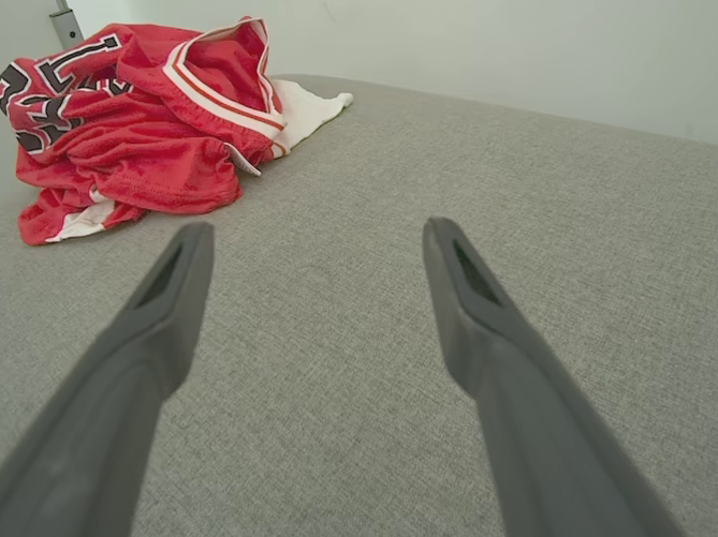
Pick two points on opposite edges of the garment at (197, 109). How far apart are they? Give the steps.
Physical size: about 24.1 cm
Endpoints: (20, 145), (303, 89)
Apparent size = sqrt((303 - 20)^2 + (145 - 89)^2) = 288 px
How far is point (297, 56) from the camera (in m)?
0.819
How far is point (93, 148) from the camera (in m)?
0.357
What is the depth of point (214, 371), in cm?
23.8
